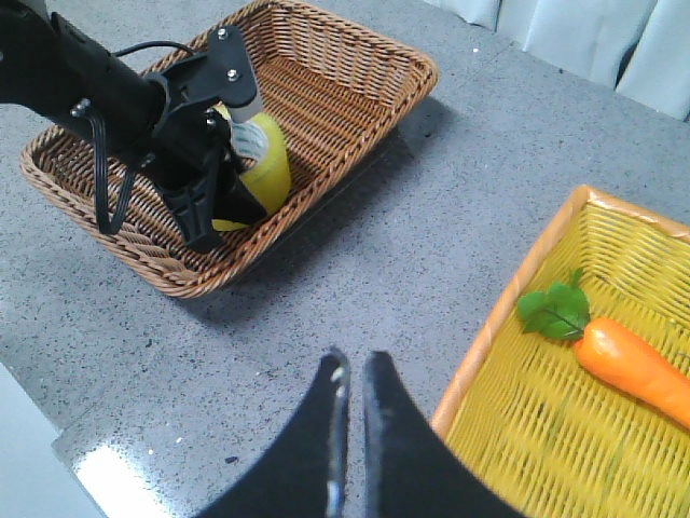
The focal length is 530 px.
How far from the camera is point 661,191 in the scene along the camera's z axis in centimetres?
50.8

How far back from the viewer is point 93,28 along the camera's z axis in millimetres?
681

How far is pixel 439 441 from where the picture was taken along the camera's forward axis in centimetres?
7.8

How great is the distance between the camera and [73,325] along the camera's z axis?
437mm

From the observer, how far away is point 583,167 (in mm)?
528

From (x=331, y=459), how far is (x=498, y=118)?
0.551 metres

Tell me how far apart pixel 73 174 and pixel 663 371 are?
0.505m

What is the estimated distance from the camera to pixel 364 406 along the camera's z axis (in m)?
0.088

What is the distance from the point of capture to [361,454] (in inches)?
3.80

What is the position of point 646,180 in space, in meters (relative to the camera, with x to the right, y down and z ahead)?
(0.288, -0.065, 0.515)

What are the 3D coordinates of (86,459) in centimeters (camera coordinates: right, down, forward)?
(-18.5, 14.9, 37.5)

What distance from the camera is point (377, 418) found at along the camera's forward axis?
0.084 m

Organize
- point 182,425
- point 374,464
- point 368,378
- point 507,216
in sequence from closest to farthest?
point 374,464
point 368,378
point 182,425
point 507,216

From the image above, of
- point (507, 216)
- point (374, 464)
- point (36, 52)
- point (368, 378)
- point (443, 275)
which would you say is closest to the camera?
point (374, 464)

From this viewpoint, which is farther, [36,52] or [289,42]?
[289,42]

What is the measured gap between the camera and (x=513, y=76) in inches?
24.07

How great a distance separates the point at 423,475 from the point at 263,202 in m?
0.397

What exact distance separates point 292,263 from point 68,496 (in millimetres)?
235

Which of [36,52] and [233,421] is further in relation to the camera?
[233,421]

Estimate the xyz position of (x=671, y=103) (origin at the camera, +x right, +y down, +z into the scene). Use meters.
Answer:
(0.337, -0.151, 0.557)

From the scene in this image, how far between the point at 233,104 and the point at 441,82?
1.113 ft

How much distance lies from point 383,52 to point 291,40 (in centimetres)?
12.4

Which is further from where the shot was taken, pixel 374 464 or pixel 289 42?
pixel 289 42
